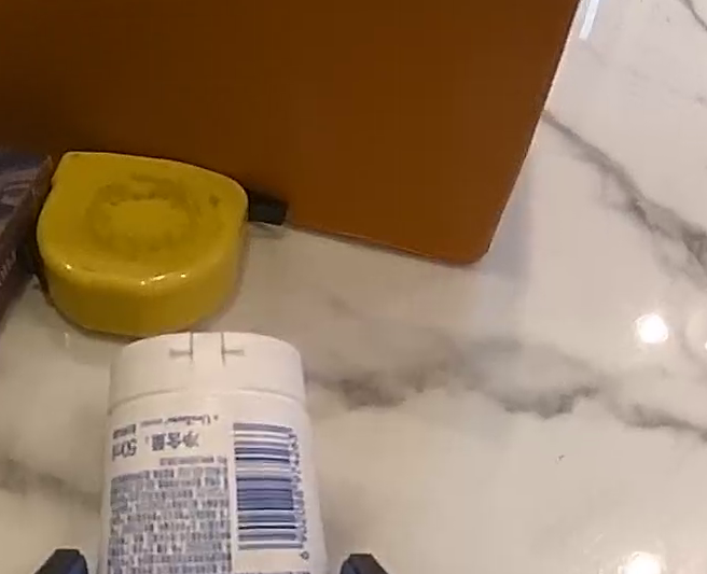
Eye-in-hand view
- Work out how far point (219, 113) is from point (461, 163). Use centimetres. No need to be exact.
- 6 centimeters
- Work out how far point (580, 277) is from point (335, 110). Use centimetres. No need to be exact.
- 9 centimeters
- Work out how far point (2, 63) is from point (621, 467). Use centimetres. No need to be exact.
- 19 centimeters
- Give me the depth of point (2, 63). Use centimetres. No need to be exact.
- 20 centimeters
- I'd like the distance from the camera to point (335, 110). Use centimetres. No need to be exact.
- 20 centimeters
